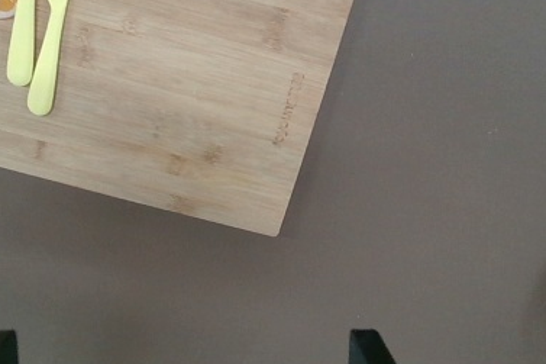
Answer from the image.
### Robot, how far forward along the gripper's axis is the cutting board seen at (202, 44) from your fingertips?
around 13.0 in

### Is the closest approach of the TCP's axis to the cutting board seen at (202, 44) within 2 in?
no

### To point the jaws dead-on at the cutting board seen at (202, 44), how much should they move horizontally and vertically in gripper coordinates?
left: 0.2 in / up: 4.2 in

